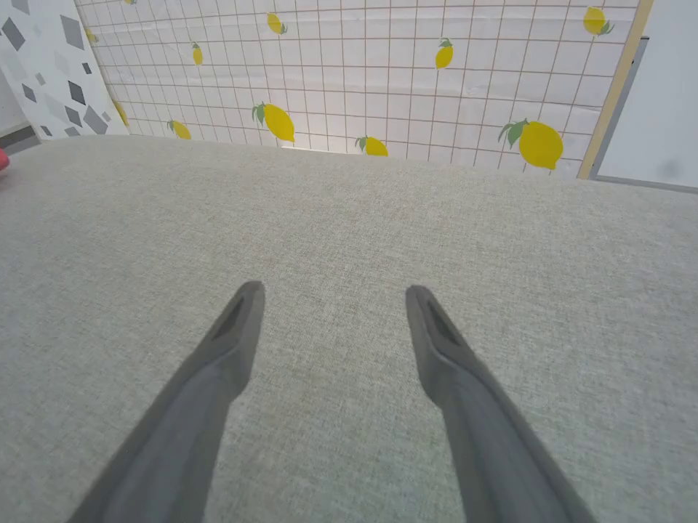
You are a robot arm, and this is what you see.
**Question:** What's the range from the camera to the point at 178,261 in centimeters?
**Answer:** 19.2

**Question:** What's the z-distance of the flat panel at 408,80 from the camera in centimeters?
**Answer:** 67.2

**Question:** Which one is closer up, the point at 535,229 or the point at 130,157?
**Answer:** point at 535,229

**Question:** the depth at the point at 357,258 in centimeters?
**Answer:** 19.0

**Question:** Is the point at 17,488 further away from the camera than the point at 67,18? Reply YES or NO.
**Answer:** NO

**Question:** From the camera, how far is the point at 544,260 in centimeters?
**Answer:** 19.1

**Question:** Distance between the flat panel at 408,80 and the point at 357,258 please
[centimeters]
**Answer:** 59.6

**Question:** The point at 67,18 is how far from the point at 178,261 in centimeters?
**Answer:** 109.7

